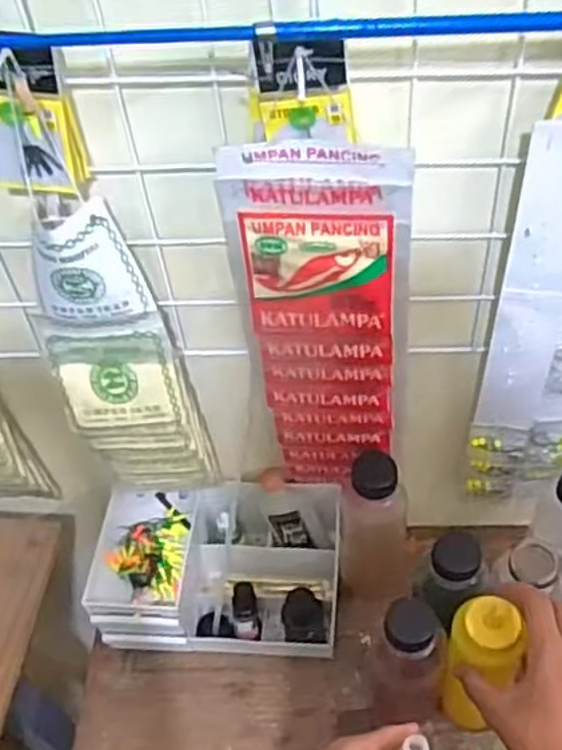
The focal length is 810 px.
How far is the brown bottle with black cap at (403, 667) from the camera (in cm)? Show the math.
Edge pixels: (413, 596), (401, 723)
True size ≈ 10.9 cm
Size in pixels = √((413 - 401)² + (723 - 596)²) = 128 px
Distance = focal length × true size / size in pixels = 810 × 10.9 / 128 = 69.0 cm
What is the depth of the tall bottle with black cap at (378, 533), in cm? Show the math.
Edge pixels: (374, 449), (374, 600)
True size ≈ 14.4 cm
Size in pixels = 600 - 449 = 151 px
Distance = focal length × true size / size in pixels = 810 × 14.4 / 151 = 77.2 cm
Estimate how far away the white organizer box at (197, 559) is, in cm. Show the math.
Edge pixels: (89, 569), (339, 569)
True size ≈ 24.5 cm
Size in pixels = 339 - 89 = 250 px
Distance = focal length × true size / size in pixels = 810 × 24.5 / 250 = 79.4 cm
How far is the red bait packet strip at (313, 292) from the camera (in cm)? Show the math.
Edge pixels: (313, 140), (313, 483)
True size ≈ 26.4 cm
Size in pixels = 483 - 140 = 343 px
Distance = focal length × true size / size in pixels = 810 × 26.4 / 343 = 62.3 cm
